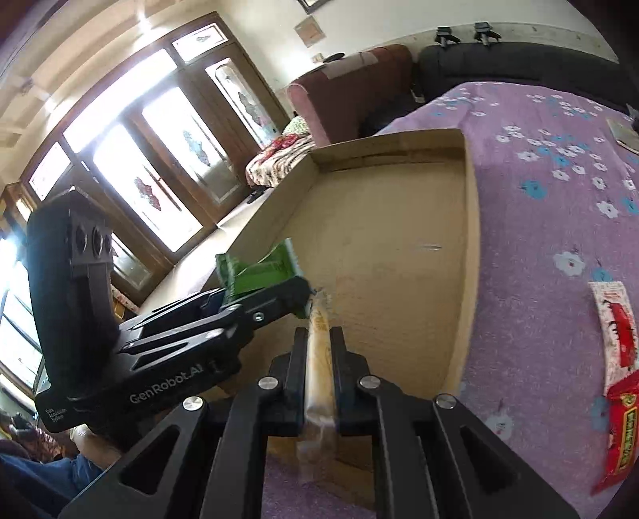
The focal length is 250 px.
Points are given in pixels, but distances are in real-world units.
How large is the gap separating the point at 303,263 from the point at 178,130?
296.8 centimetres

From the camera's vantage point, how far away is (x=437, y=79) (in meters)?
0.986

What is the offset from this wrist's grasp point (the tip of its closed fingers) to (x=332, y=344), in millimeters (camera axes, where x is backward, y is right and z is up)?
(28, 5, 5)

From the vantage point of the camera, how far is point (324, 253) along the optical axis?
0.212 m

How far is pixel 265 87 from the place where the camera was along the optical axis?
247.3cm

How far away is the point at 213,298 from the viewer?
151mm

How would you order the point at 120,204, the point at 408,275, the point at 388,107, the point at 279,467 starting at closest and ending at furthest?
the point at 279,467 → the point at 408,275 → the point at 388,107 → the point at 120,204

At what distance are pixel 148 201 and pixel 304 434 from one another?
3.012 metres

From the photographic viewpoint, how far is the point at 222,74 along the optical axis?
2124 mm

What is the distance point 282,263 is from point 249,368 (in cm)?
8.4

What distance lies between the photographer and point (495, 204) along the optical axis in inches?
6.40

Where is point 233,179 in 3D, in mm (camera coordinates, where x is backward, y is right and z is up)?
(-2764, -1062, 1125)

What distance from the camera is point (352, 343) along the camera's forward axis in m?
0.148

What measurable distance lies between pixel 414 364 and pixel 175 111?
3.144m

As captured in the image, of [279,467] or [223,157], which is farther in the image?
[223,157]

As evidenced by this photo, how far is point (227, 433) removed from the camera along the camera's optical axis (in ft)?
0.175

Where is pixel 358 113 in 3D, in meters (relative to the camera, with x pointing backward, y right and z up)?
(-1.147, 0.217, 0.868)

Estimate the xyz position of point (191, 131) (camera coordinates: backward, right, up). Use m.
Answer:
(-2.232, -1.477, 1.615)

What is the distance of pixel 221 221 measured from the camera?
8.994 feet

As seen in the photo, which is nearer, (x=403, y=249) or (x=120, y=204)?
(x=403, y=249)

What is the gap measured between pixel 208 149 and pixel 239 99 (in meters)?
0.759

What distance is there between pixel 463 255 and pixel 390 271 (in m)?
0.055

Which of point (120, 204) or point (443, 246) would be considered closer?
point (443, 246)

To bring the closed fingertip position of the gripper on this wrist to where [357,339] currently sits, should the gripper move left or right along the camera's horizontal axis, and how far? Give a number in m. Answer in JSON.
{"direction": "right", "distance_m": 0.023}

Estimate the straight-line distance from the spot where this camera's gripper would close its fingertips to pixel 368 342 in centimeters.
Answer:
3.3

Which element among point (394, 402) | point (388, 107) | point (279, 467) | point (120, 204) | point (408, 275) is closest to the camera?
point (394, 402)

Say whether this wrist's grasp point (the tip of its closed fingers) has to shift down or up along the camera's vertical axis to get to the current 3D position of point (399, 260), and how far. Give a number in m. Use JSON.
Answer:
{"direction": "up", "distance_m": 0.044}
